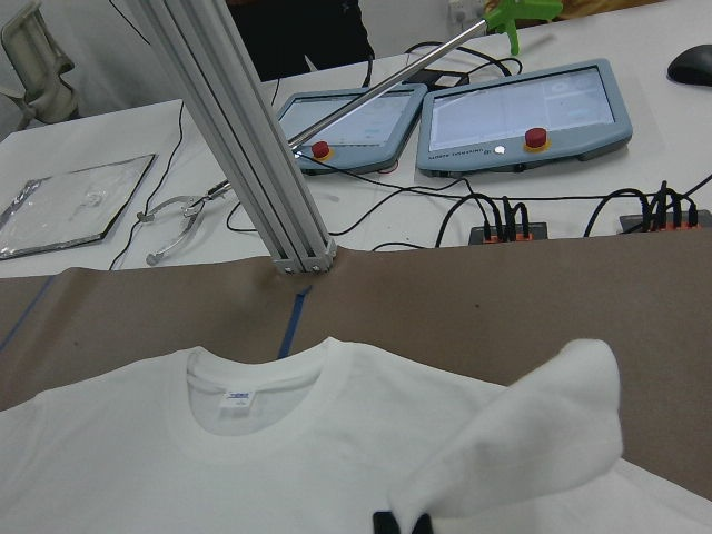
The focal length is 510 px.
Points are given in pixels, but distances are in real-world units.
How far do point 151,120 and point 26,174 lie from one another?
33.3 centimetres

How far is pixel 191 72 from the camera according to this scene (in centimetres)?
40.4

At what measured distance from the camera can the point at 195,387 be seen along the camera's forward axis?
513 mm

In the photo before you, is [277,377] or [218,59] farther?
[277,377]

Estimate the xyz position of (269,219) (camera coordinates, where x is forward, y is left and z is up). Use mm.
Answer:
(503, 86, 45)

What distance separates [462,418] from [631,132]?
1.661 ft

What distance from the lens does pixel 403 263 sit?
55.8 centimetres

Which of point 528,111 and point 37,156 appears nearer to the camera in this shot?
point 528,111

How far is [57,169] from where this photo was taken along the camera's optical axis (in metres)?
1.241

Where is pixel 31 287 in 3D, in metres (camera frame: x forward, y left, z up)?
(0.724, 0.459, -0.031)

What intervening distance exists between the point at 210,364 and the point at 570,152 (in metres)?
0.547

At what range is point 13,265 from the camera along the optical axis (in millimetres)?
981

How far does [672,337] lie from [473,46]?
0.795 meters

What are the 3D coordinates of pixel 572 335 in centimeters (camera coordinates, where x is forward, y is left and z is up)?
(44.5, -18.6, -6.1)

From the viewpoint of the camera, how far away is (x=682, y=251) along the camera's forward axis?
0.474m

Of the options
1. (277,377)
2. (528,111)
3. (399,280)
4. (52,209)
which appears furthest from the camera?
(52,209)

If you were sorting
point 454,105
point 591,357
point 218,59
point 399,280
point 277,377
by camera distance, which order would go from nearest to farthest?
point 591,357, point 218,59, point 277,377, point 399,280, point 454,105

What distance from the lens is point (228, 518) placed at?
410 millimetres

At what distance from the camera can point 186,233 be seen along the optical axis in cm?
90.0

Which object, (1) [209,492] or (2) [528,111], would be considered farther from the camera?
(2) [528,111]

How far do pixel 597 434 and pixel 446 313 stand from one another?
263 millimetres

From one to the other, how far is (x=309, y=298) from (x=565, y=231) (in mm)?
340

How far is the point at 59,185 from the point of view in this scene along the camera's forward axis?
116.8 cm
